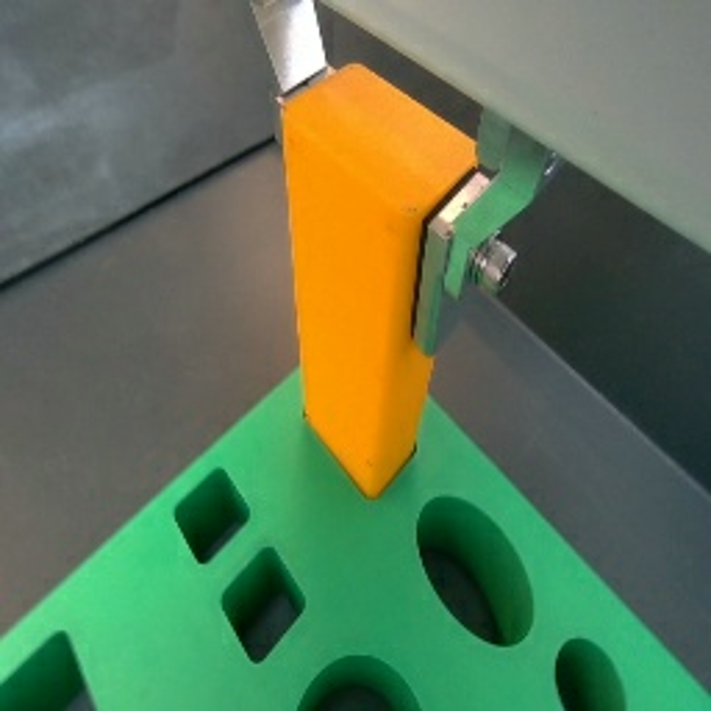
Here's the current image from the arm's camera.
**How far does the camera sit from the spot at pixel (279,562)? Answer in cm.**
About 19.6 cm.

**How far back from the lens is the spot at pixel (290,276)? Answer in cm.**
About 34.4 cm.

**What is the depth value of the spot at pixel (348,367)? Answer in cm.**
About 15.9 cm.

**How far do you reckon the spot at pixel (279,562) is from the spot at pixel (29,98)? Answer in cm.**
About 34.1 cm.

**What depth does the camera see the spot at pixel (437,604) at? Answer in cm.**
About 18.2 cm.

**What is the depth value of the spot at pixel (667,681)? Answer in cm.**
About 16.9 cm.

